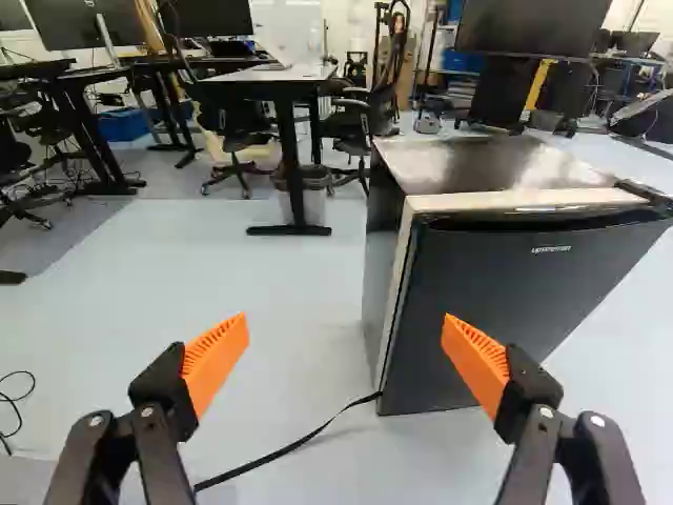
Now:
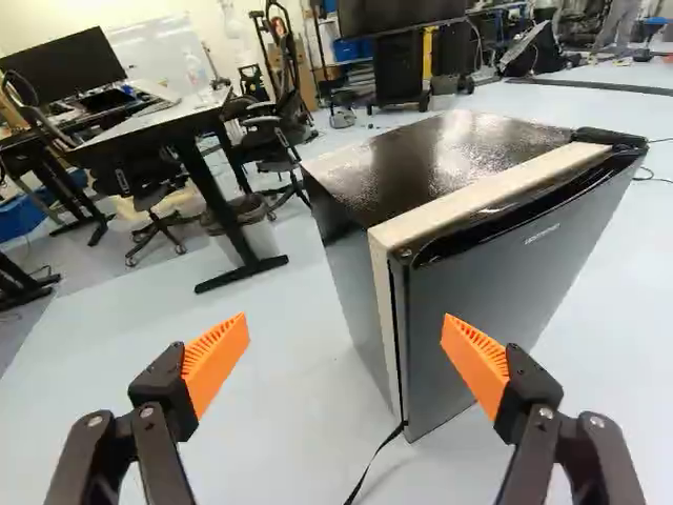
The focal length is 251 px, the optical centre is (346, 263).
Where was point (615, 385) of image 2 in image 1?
hidden
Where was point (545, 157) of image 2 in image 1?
[586, 190]
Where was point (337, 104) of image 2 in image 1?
[427, 109]
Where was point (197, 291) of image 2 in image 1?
[248, 232]
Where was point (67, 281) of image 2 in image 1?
[149, 189]
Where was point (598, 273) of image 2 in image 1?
[628, 349]
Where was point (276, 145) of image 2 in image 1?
[357, 129]
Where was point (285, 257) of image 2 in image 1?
[329, 229]
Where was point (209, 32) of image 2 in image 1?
[334, 11]
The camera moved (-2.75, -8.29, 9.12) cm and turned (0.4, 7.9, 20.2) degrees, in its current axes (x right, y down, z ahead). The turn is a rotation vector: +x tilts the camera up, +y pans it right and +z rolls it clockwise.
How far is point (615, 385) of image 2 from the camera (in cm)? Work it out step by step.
Same point in image 1: hidden, so can't triangulate
Depth ≈ 80.4 cm
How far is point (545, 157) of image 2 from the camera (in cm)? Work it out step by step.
Same point in image 1: (586, 190)
Lens distortion: small
With the camera's turn undone = (586, 190) rotated by (-0.4, -7.9, -20.2) degrees = (493, 135)
Parallax in x = 493 − 545 = -52 px
Pixels from centre = 493 − 346 = 147 px
Depth = (focal length × move right − pixels from centre × move ahead) / parallax = (251 × (-2.75) − 147 × 9.12) / (-52) = (-690.25 − 1340.64) / (-52) = -2030.89 / (-52) = 39.1 cm
